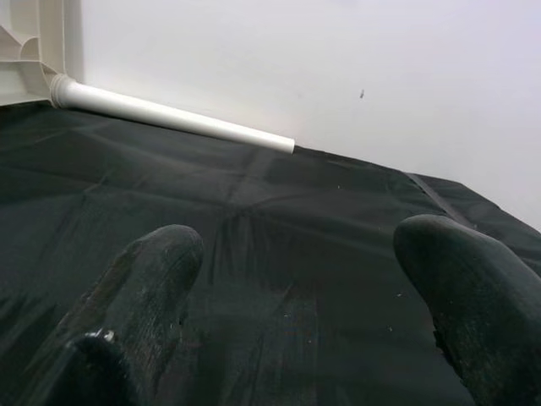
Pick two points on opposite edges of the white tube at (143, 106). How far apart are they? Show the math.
Actual size ≈ 31.3 cm
Edge pixels: (51, 88), (256, 129)
Apparent size = √((256 − 51)² + (129 − 88)²) = 209 px
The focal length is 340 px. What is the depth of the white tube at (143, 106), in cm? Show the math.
Distance from the camera = focal length × actual size / apparent size = 340 × 31.3 / 209 = 50.9 cm
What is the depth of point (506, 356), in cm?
6.0
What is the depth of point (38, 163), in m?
0.340
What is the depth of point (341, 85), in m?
0.575
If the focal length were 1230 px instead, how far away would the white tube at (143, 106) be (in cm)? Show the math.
Distance from the camera = focal length × actual size / apparent size = 1230 × 31.3 / 209 = 184.2 cm
